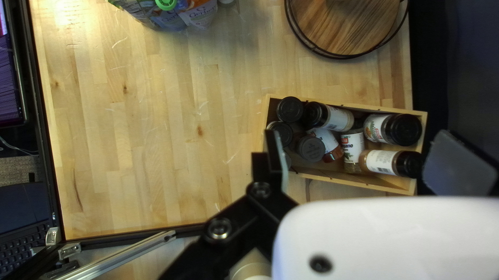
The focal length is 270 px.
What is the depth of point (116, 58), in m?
0.553
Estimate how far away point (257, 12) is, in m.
0.561
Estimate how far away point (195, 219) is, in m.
0.587
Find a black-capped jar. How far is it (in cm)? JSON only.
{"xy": [390, 128], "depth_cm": 45.6}
